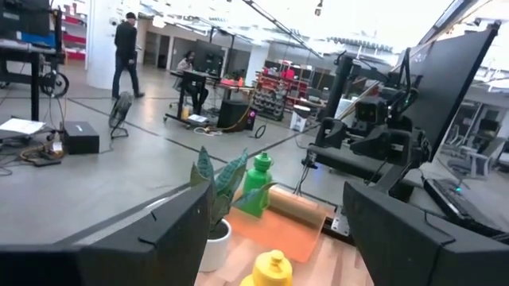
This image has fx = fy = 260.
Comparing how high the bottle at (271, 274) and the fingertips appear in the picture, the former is lower.
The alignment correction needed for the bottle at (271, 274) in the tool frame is 0.7 cm right and 19.1 cm down.
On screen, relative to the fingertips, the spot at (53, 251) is lower.
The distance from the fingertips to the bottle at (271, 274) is 23.5 cm.
